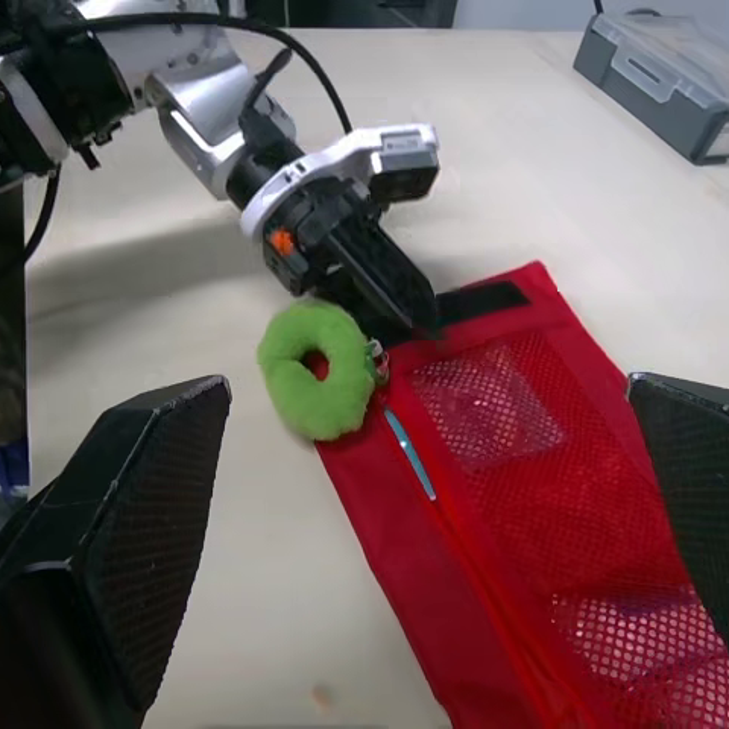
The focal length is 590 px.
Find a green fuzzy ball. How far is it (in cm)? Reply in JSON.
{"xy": [321, 409], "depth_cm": 29.6}
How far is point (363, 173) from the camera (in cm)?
31.9
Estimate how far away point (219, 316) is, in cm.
35.0
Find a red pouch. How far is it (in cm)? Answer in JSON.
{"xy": [533, 577], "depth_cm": 26.4}
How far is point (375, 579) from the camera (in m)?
0.26
